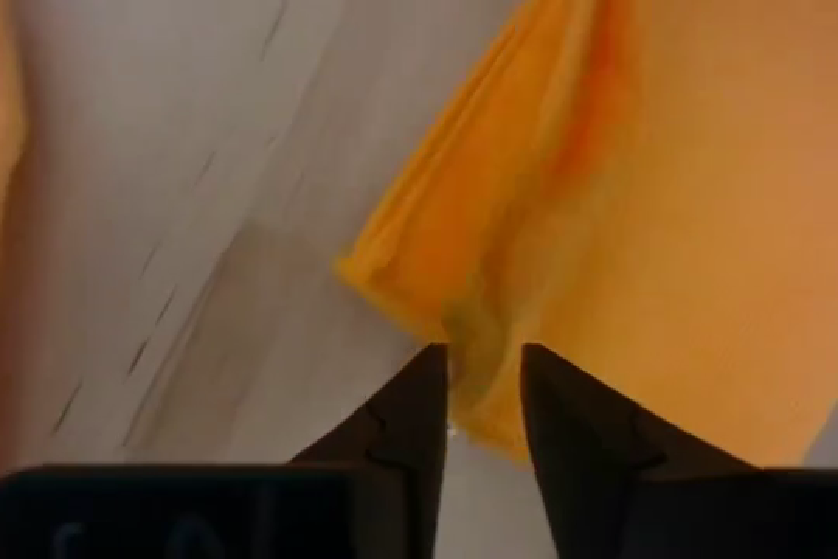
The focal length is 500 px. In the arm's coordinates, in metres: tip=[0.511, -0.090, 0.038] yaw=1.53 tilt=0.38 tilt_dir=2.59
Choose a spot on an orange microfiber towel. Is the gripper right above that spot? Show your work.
Orange microfiber towel: pixel (655, 210)
Where the gripper would land: (464, 354)
Gap right in the image ≈ 0.055 m
Gap up in the image ≈ 0.039 m
Image right, in the arm's axes = (cos(yaw), sin(yaw)) = (cos(1.53), sin(1.53)) = (0.041, 0.999)
Image up, in the arm's axes = (-sin(yaw), cos(yaw)) = (-0.999, 0.041)
Move = gap right · image right + gap up · image up = 0.055 · (0.041, 0.999) + 0.039 · (-0.999, 0.041) = (-0.037, 0.057) m
Target = tip + move = (0.511, -0.090) + (-0.037, 0.057) = (0.474, -0.033) m
Distance to move = √((-0.037)² + 0.057²) = 0.068 m
Lined up (within 0.02 m)? 0.068 ≥ 0.02, so no
